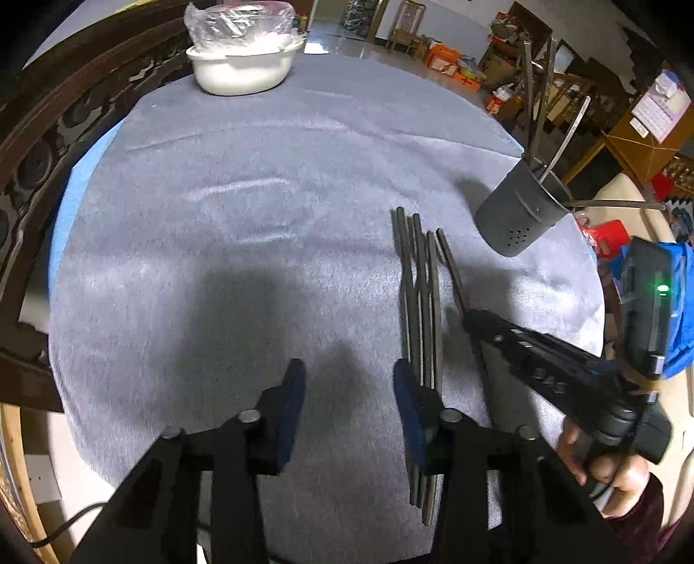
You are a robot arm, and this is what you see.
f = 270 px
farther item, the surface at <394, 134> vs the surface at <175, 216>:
The surface at <394, 134>
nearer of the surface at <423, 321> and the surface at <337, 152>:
The surface at <423, 321>
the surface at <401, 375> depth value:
10.5 cm
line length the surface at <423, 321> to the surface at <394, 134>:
25.8 cm
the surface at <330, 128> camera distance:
27.7 cm
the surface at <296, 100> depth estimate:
29.4 cm
